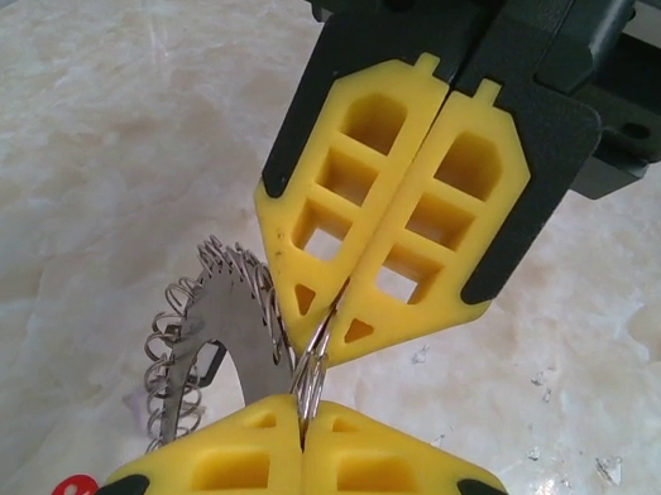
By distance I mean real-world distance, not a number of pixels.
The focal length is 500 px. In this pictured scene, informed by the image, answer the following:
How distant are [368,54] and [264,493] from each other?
75 mm

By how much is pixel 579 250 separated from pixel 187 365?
1.053 feet

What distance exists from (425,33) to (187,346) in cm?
13.1

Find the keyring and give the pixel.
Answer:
(311, 373)

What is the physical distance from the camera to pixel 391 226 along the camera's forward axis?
0.096 meters

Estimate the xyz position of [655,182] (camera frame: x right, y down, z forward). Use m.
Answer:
(0.291, -0.058, 0.460)

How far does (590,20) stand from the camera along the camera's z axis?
0.283 ft

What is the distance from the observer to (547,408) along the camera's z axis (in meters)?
0.294

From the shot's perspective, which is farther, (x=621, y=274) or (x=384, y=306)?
(x=621, y=274)

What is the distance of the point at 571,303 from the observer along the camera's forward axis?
0.350m

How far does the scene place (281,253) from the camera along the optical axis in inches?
3.99

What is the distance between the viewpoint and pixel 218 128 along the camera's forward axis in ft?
1.349

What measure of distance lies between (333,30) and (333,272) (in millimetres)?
46

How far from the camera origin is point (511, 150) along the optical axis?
0.296 feet

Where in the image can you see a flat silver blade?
(235,316)

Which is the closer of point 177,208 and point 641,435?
point 641,435

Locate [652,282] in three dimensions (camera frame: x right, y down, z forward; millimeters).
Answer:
(236, 25, 377)

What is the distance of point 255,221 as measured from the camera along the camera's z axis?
0.350 meters

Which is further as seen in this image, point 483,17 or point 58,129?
point 58,129
